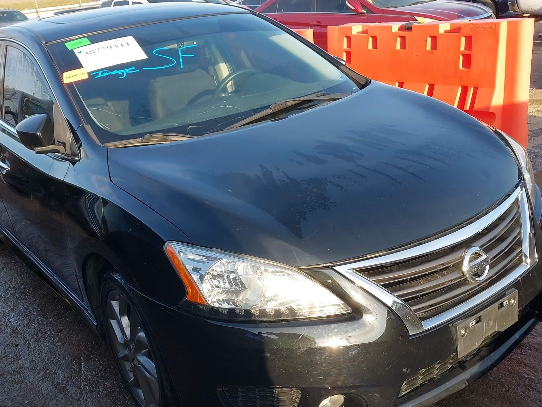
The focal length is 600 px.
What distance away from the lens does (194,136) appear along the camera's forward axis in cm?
272

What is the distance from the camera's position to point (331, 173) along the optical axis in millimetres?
2276

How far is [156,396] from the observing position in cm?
244

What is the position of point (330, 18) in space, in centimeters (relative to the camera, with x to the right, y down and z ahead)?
(95, -296, 977)

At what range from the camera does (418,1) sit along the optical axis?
1006 centimetres

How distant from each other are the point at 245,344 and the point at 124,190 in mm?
823

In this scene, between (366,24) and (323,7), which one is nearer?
(366,24)

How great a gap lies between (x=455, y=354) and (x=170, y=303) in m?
1.00

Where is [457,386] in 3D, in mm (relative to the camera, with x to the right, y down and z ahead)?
(674, 663, 2171)

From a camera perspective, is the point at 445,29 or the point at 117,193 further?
the point at 445,29

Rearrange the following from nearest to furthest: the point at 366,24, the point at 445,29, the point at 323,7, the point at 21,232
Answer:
the point at 21,232 < the point at 445,29 < the point at 366,24 < the point at 323,7

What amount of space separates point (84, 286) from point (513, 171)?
6.42 ft

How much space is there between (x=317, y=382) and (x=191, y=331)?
0.45 meters

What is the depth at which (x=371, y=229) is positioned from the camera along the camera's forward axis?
6.57 ft

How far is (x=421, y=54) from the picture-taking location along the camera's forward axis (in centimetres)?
558

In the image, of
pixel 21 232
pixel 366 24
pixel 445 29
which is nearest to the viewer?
pixel 21 232

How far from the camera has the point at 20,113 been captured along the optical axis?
129 inches

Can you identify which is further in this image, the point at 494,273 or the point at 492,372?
the point at 492,372

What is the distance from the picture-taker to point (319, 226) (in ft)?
6.63

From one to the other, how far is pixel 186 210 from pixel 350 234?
1.94 feet

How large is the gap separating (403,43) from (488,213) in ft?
13.0

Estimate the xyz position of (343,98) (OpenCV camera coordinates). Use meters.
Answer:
(0.37, -0.54, 3.12)

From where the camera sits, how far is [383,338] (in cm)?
192
